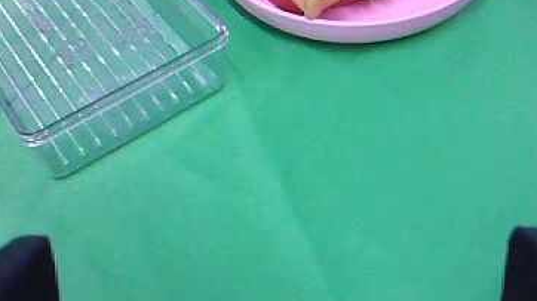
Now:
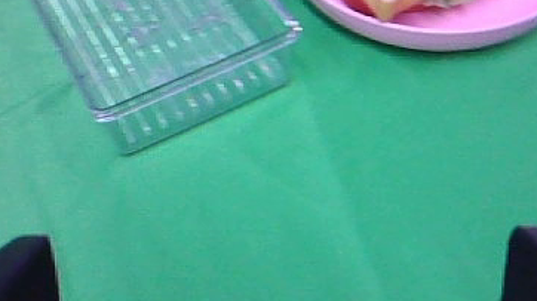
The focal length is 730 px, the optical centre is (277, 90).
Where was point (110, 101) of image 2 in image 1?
[41, 124]
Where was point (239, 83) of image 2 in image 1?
[172, 93]
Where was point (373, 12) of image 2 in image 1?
[301, 10]
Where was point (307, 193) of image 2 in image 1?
[248, 196]
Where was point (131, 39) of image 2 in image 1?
[59, 58]
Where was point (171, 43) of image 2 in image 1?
[101, 59]
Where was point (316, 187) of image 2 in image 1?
[257, 189]
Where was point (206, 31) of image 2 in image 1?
[137, 44]
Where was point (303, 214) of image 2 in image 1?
[245, 217]
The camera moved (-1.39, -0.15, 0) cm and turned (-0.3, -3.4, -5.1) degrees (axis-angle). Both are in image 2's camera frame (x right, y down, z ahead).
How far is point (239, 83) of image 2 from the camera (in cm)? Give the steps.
Match in image 1: (172, 93)
Lens distortion: small
Without the rotation = (172, 93) rotated by (0.3, 3.4, 5.1) degrees = (216, 82)
Disparity in x = 216 - 239 = -23 px
Pixels from centre = 216 - 277 = -61 px
Depth = (focal length * move right - pixels from centre * move ahead) / disparity = (730 * (-1.39) - (-61) * 0) / (-23) = (-1014.7 - 0) / (-23) = -1014.7 / (-23) = 44.1 cm
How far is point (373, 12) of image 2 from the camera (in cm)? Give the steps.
Match in image 1: (301, 10)
Lens distortion: small
Without the rotation = (301, 10) rotated by (0.3, 3.4, 5.1) degrees = (352, 10)
Disparity in x = 352 - 373 = -21 px
Pixels from centre = 352 - 277 = 75 px
Depth = (focal length * move right - pixels from centre * move ahead) / disparity = (730 * (-1.39) - 75 * 0) / (-21) = (-1014.7 - 0) / (-21) = -1014.7 / (-21) = 48.3 cm
